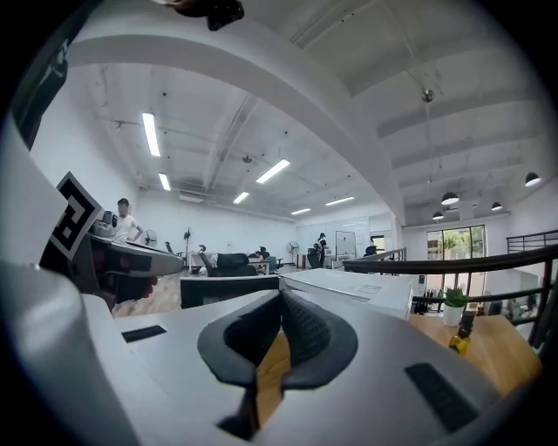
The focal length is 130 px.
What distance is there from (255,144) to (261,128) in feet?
1.984

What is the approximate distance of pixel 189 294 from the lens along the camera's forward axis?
0.376m

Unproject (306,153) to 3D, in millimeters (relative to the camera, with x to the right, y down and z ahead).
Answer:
(785, -2270, 3868)

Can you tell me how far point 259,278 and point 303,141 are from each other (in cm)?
391.1

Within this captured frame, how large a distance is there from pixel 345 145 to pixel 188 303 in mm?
1898

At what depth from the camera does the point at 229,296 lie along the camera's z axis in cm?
43.7

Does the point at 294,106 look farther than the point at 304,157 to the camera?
No

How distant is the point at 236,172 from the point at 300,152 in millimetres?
2541

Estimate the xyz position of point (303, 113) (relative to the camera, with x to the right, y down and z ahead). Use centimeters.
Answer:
(19.9, -100.6, 97.6)

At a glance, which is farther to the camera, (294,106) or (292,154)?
(292,154)

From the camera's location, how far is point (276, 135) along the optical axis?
313.6 centimetres

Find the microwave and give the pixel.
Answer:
(350, 289)

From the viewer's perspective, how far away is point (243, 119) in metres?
2.442

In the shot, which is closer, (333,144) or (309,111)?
(309,111)

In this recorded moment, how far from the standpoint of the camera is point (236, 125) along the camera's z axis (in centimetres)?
258.2

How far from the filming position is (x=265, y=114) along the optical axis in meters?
2.480

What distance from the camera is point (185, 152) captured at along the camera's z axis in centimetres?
326.7

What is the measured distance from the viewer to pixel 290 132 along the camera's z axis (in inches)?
119.79
